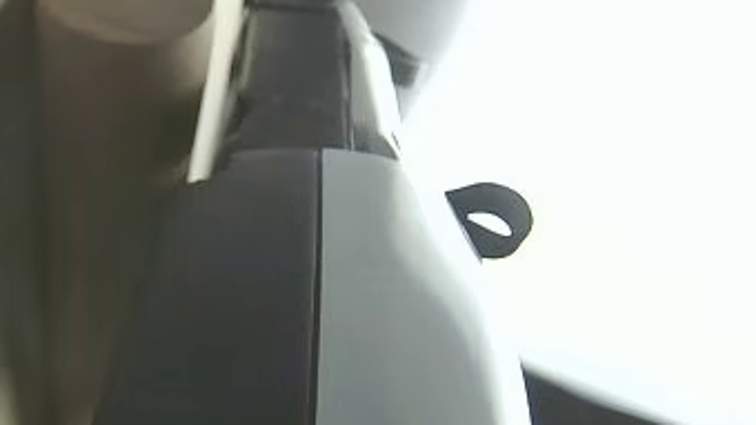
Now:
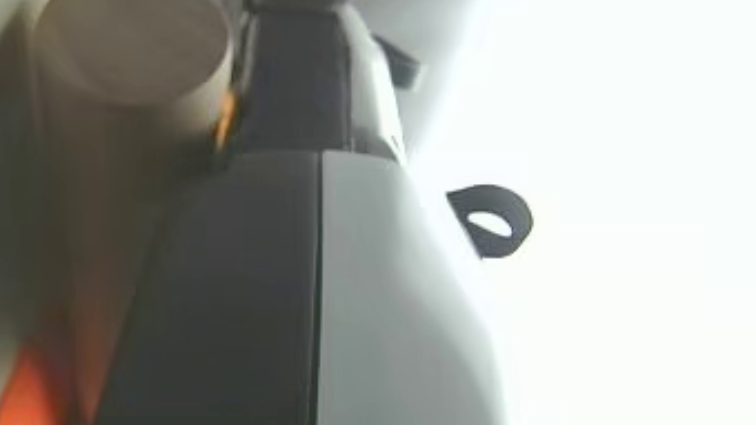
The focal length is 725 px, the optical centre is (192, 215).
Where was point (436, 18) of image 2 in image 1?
out of view
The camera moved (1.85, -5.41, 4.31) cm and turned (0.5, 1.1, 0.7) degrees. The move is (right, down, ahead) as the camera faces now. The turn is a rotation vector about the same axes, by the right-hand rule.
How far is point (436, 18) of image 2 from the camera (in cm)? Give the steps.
Match in image 1: out of view, so can't triangulate
Estimated depth ≈ 29.2 cm
